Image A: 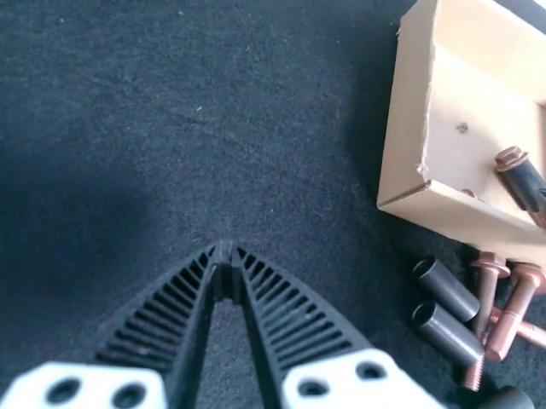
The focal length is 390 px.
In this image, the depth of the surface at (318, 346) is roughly 0.085 meters.
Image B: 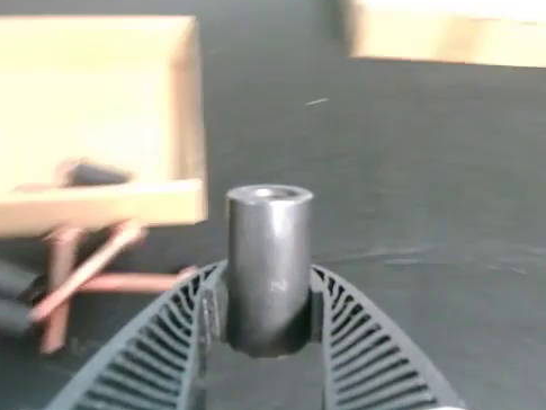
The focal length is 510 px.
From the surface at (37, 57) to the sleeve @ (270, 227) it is 0.355 meters.
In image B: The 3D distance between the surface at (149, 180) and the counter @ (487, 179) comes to 0.245 meters.
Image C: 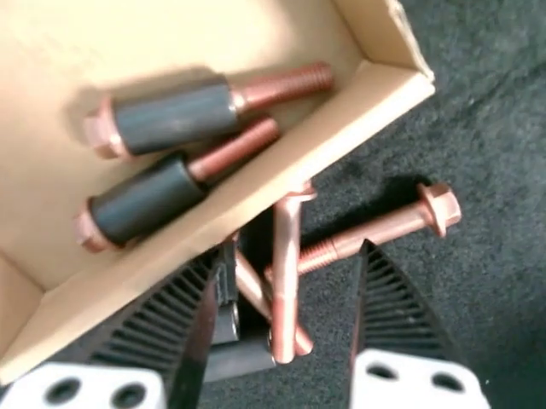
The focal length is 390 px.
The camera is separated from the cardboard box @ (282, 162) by 0.126 meters.
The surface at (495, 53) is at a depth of 0.138 meters.
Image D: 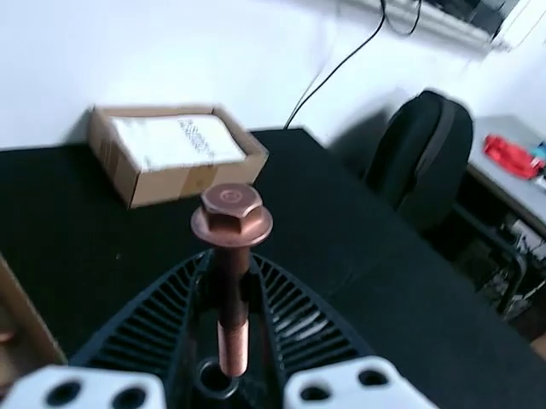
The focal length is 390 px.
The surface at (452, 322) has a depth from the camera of 0.475 meters.
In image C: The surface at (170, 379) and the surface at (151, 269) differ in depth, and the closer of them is the surface at (170, 379).
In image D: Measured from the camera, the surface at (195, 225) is 0.107 meters away.
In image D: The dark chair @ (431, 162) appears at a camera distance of 0.934 meters.
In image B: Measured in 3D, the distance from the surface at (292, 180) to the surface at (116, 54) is 0.175 meters.
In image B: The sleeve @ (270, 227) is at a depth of 0.116 meters.
